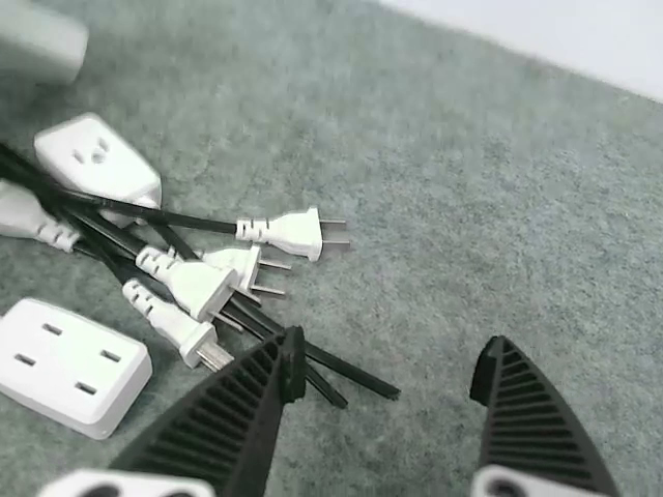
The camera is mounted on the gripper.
Of the pair the plugs at 198,283 and the spot at 526,154, the one farther out is the spot at 526,154.
Of the spot at 132,244 and the block at 67,362, the camera is closer to the block at 67,362.
The distance of the spot at 560,308 from the plugs at 198,283 is about 16.8 centimetres.
The distance between the camera and the spot at 386,258 comes out to 21.9 centimetres.
In this image, the depth of the spot at 592,233 is roughly 25.7 centimetres.
The camera depth at the spot at 560,308 is 22.6 centimetres.
The real-world distance between the block at 67,362 and the spot at 592,233 is approximately 25.3 centimetres.
